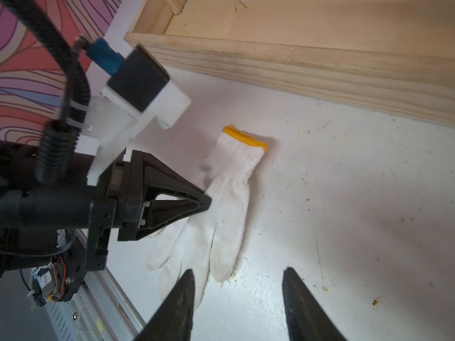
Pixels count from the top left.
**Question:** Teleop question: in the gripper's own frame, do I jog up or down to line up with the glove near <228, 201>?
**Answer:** down

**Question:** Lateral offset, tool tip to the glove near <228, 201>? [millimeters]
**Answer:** 16 mm to the left

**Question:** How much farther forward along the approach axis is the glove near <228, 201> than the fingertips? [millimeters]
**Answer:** roughly 121 mm

